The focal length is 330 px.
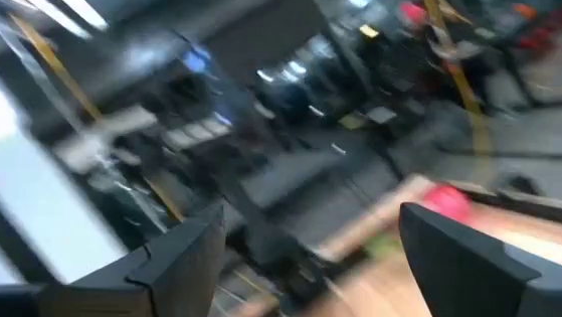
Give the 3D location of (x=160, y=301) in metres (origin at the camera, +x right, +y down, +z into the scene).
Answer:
(-0.023, 0.027, 0.062)

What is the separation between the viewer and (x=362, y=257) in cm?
66.1

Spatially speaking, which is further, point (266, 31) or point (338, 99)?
point (338, 99)

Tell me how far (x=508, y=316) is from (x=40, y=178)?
12.608 feet

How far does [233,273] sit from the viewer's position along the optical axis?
3.311 feet

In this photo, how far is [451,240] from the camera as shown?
0.08m

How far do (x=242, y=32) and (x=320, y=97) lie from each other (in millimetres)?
1107

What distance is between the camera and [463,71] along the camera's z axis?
2592 mm

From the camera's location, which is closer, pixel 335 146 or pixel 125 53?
pixel 125 53

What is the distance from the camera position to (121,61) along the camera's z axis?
3.32 m

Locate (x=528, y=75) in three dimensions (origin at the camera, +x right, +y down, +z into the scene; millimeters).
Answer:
(2769, -924, 3562)

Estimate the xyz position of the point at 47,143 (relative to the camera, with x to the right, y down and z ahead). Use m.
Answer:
(-2.371, -0.154, 3.316)

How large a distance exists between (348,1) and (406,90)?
182.5cm

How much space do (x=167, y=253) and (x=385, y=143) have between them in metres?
2.81

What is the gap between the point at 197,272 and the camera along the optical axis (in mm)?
80

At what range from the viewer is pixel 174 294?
0.221 feet

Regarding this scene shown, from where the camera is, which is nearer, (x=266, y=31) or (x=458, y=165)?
(x=458, y=165)

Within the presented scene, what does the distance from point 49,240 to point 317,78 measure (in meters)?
3.07

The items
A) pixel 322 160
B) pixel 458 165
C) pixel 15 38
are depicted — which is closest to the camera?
pixel 322 160

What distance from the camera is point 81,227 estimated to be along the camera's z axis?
3186 mm

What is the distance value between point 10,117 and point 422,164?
4.01 m

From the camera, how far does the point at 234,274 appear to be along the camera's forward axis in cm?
101.2

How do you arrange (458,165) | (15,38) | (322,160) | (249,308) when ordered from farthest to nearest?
(15,38), (458,165), (322,160), (249,308)
